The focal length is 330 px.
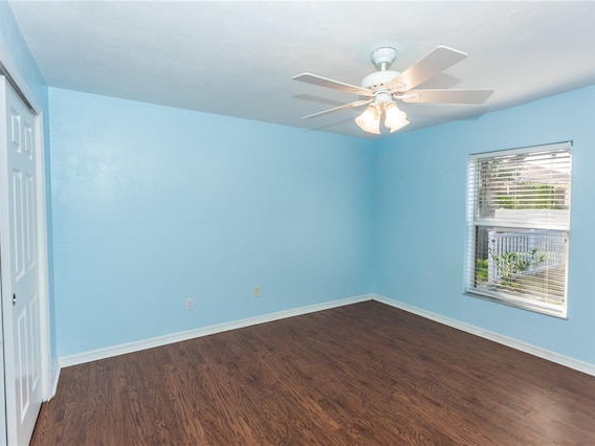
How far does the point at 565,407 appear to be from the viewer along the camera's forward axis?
7.54ft

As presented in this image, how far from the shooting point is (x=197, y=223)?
341 cm

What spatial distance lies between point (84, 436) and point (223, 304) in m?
1.73

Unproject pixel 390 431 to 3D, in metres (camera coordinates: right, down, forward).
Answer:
(0.58, 1.32, 2.06)

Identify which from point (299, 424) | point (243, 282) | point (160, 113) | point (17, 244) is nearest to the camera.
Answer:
point (17, 244)

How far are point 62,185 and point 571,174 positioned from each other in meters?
4.40

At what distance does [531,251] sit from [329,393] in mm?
2413

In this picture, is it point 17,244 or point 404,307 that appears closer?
point 17,244

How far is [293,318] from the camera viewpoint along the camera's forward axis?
4.04 m

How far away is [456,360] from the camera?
2986mm

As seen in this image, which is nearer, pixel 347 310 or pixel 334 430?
pixel 334 430

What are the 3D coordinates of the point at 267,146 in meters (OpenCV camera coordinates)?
(-0.35, -0.91, 3.85)

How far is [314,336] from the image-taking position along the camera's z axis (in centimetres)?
352

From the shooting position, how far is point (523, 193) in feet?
10.6

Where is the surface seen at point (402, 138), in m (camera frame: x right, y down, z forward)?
(1.41, -1.13, 4.38)

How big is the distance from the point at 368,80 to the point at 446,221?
258cm

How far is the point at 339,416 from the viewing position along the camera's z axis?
2.21 metres

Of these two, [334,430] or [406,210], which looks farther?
[406,210]

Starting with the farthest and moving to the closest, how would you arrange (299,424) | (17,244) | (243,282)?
(243,282), (299,424), (17,244)

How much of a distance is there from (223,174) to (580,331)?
3635 millimetres

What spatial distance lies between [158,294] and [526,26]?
3497 mm

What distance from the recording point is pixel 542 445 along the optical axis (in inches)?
76.8

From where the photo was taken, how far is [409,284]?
4.36 m
